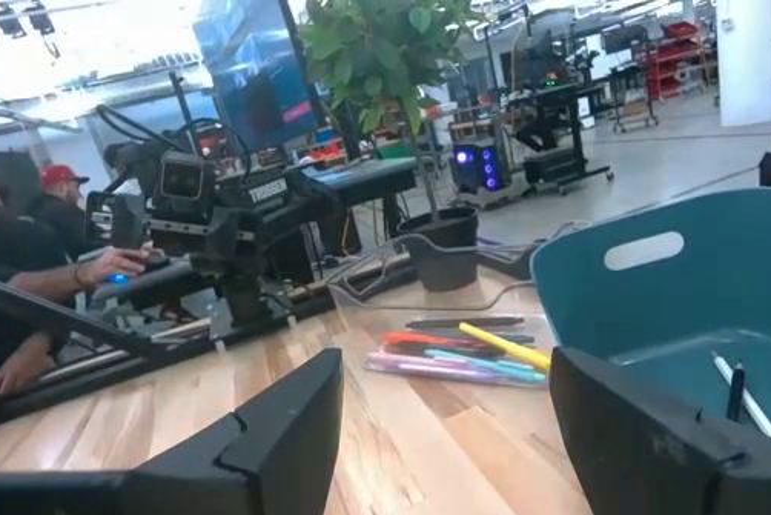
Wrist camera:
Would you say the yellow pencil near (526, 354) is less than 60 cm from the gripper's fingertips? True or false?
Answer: True.
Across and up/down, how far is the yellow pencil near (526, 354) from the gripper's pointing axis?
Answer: Right by 11.1 cm and down by 17.9 cm.
